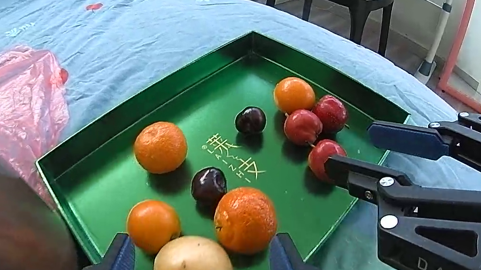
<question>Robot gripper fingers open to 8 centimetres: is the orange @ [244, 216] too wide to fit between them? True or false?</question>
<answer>false</answer>
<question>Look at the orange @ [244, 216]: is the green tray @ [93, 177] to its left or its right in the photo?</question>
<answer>left</answer>
